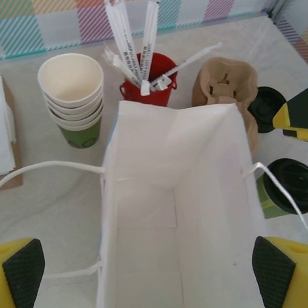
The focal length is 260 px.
Q1. Along the viewing direction, how far away is the paper bag at (202, 193)?
A1. 31.9 centimeters

Q2. Tell me by how much the surface at (157, 197) is farther from the camera than the bag handle at (283, 189).
A2. 9.9 centimeters

Q3. how far between the surface at (18, 284) and the paper bag at (202, 193)
A3. 26.4 centimeters

Q4. how far away is the surface at (156, 241) from the camera in this shot
A4. 43.7 centimeters

Q5. does the surface at (188, 195) sit further than 16 centimeters away from the lens
Write 1 for yes and 0 for no.
A5. 1

Q6. Tell me the distance from the viewpoint to the surface at (294, 148).
A6. 56.6 centimeters

Q7. closer to camera: the surface at (306, 298) or the surface at (225, 124)?
A7. the surface at (306, 298)

Q8. In this photo, does the surface at (18, 284) lie less than 10 centimeters from the point the shot was taken from? Write 1 for yes and 0 for no.
A8. 1

